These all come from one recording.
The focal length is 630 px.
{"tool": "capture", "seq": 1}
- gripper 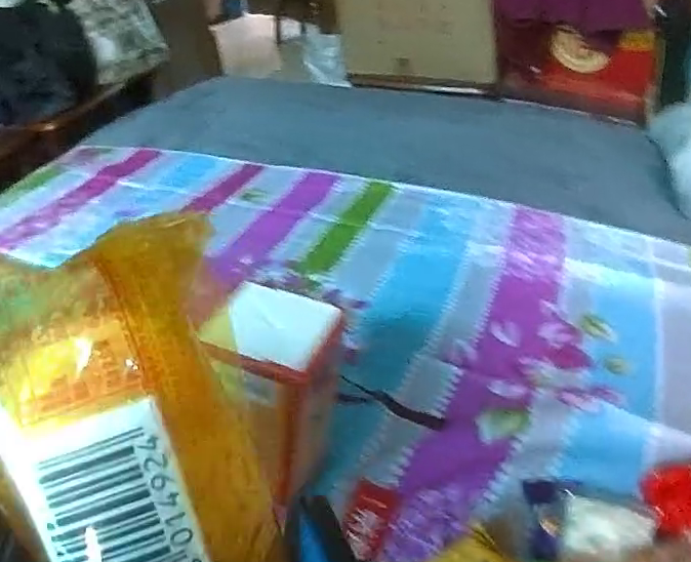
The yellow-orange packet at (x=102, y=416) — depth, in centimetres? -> 9 cm, roughly.
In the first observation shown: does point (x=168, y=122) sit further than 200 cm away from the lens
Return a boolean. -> False
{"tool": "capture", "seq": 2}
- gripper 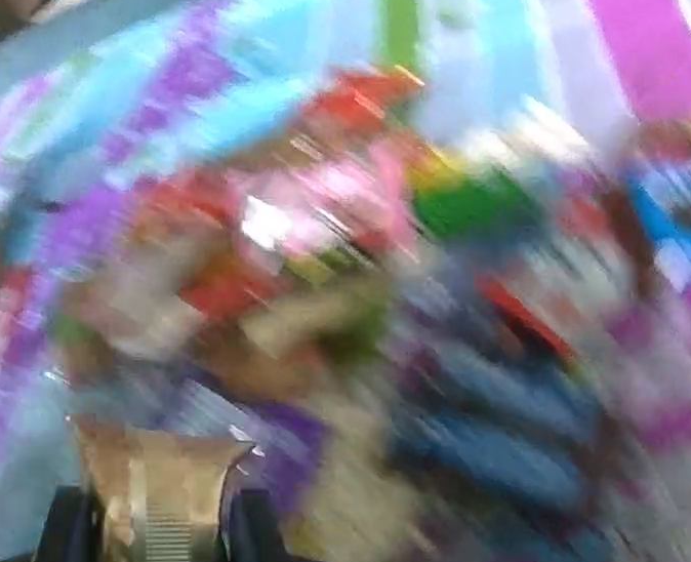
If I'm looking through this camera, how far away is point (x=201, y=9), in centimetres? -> 73 cm from the camera.
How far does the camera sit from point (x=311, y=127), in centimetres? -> It's about 40 cm away.
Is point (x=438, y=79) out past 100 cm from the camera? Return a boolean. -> False
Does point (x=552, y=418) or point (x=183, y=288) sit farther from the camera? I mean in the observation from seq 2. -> I think point (x=183, y=288).
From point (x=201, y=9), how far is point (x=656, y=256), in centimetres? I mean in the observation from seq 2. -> Around 66 cm.
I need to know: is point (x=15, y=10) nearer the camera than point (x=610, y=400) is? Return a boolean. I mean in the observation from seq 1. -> False
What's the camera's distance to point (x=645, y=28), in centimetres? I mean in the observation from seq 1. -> It's 135 cm away.
